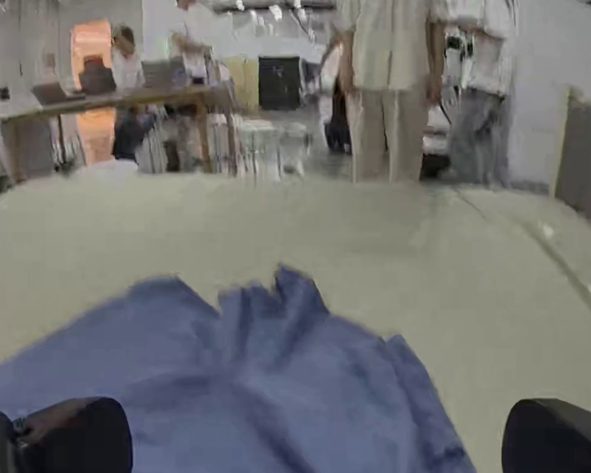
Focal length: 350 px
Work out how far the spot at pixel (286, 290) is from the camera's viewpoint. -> About 49.5 cm.
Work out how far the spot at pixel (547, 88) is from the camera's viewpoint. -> About 227.8 cm.
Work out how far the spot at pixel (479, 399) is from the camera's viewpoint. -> About 32.1 cm.
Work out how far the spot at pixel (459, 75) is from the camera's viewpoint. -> About 245.1 cm.
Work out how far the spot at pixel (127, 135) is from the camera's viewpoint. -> About 247.7 cm.
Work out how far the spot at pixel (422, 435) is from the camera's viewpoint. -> About 26.7 cm.
